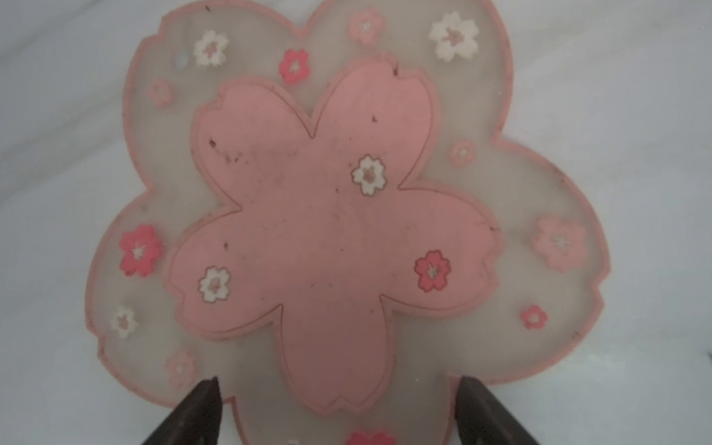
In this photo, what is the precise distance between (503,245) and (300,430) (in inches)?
3.12

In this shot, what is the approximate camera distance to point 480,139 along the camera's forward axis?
0.330ft

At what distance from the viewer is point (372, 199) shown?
0.101m

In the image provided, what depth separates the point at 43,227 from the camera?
0.347 ft

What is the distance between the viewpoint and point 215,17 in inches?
4.08

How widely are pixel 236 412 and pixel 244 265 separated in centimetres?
4.2

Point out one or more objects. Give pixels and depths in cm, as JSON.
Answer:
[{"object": "pink flower coaster", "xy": [347, 229], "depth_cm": 10.1}]

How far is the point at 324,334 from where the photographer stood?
10.2cm

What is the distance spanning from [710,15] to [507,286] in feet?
0.301

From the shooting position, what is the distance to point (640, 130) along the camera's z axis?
0.323ft

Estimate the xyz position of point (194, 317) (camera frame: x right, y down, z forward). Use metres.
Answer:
(-0.051, 0.028, 0.103)

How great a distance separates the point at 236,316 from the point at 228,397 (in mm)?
23

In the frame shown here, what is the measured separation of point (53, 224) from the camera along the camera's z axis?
0.106 m

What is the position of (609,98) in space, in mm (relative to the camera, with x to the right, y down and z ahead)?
(72, -33, 99)

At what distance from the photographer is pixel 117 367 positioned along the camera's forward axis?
10.5 cm
